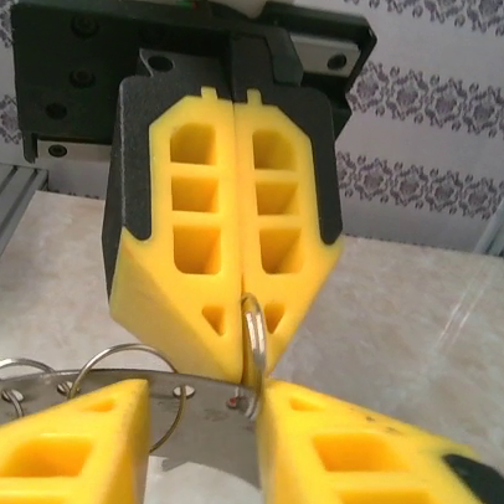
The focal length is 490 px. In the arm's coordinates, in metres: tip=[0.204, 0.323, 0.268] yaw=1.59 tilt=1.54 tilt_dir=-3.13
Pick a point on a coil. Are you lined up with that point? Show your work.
Coil: at (253, 333)
Spot straight below the gripper: (193, 443)
Offset right in the image: about 0.008 m
Offset up in the image: about 0.010 m
Image right, in the arm's axes = (cos(yaw), sin(yaw)) = (cos(1.59), sin(1.59)) = (-0.019, 1.000)
Image up, in the arm's axes = (-sin(yaw), cos(yaw)) = (-1.000, -0.019)
Move = offset right * image right + offset up * image up = 0.008 * (-0.019, 1.000) + 0.010 * (-1.000, -0.019) = (-0.010, 0.008) m
Goal = tip + move = (0.204, 0.323) + (-0.010, 0.008) = (0.194, 0.331) m
Length of the move = sqrt((-0.010)^2 + 0.008^2) = 0.013 m
Lined up (within 0.02 m)? 0.013 < 0.02, so yes
